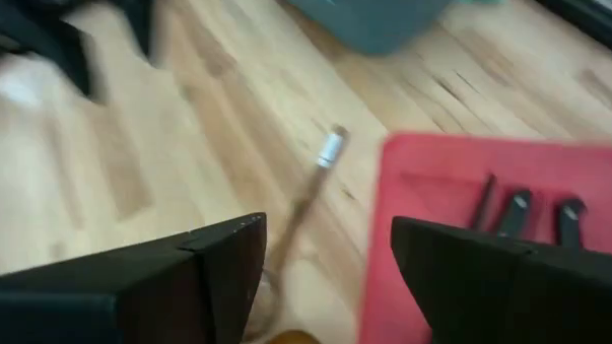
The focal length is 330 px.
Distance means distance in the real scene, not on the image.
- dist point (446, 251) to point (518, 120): 31.8 cm
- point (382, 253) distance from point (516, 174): 13.8 cm
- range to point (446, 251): 7.6 cm
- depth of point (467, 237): 6.9 cm
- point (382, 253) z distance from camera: 30.5 cm
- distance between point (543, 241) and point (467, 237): 27.5 cm
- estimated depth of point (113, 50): 49.1 cm
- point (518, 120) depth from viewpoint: 32.8 cm
